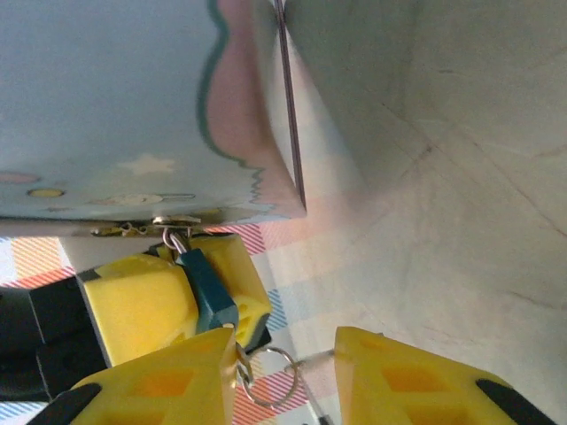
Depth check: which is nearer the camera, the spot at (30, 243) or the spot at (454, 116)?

spot at (454, 116)

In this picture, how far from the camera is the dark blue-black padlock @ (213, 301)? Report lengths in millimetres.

99

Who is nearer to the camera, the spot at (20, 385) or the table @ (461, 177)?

table @ (461, 177)

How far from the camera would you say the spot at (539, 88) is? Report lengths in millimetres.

68

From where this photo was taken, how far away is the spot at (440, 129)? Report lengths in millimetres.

100

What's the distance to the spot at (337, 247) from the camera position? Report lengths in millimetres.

230

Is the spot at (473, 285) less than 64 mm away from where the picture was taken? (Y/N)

N.

